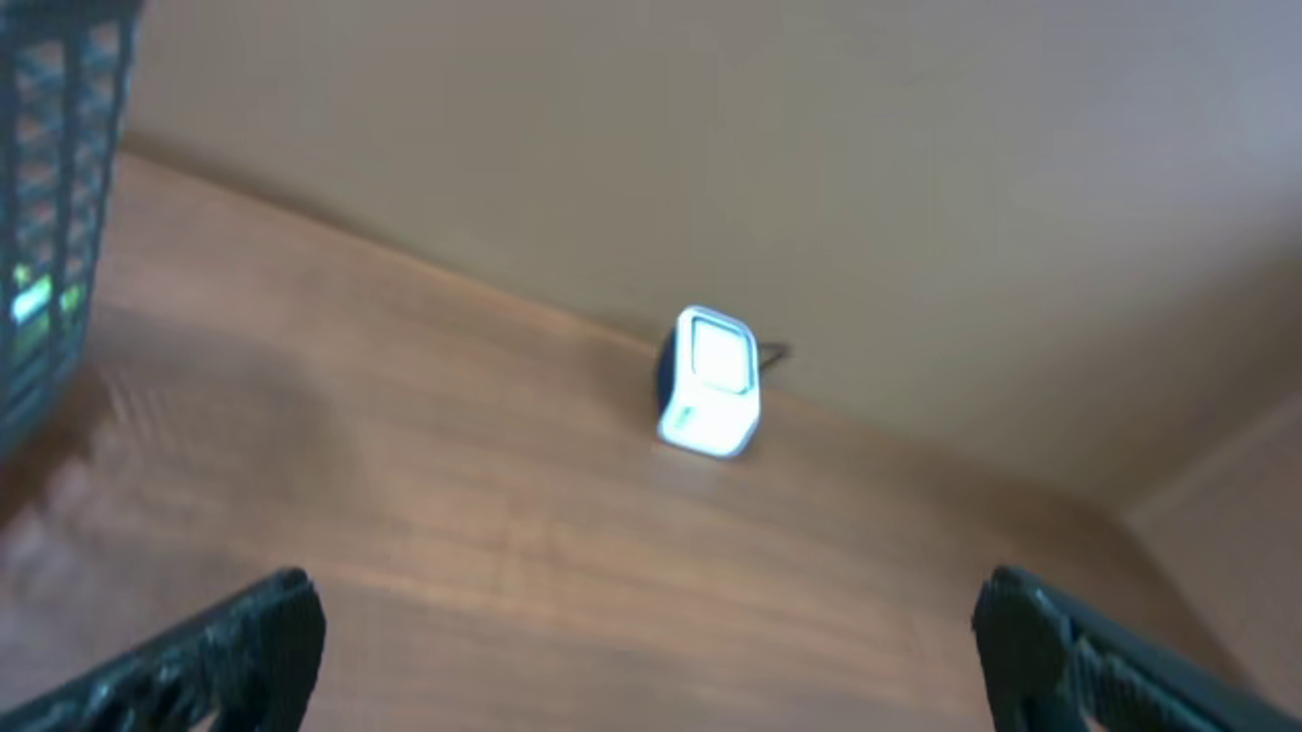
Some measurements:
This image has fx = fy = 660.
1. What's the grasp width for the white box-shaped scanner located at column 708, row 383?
I'd estimate 9.9 cm.
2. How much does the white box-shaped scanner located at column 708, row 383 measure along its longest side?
close to 14.8 cm
